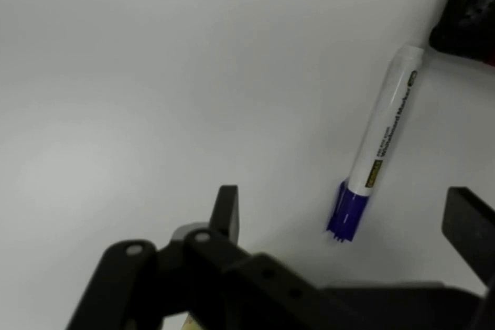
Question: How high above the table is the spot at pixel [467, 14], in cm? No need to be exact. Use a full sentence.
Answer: Measured up from the table, the spot at pixel [467, 14] is at 2 cm.

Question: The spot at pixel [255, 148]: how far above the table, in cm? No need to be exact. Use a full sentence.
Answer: Relative to the table, the height of the spot at pixel [255, 148] is 0 cm.

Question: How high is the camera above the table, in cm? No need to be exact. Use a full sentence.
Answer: The camera is 24 cm above the table.

